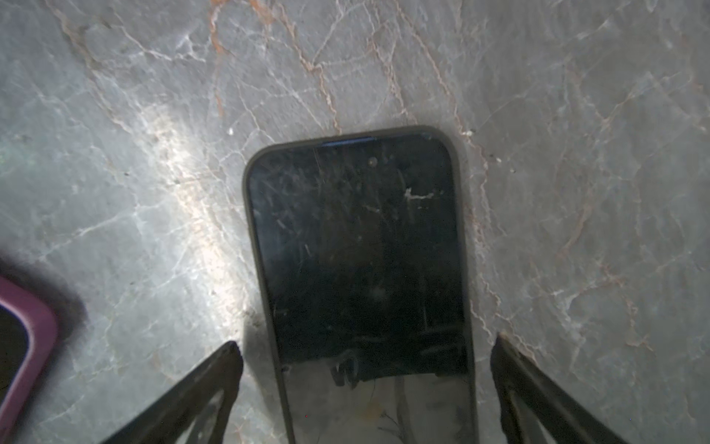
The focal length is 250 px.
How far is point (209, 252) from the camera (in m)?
0.10
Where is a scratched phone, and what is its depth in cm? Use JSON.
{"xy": [353, 211], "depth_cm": 8.7}
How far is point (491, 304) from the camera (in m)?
0.10
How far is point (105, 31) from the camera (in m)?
0.09
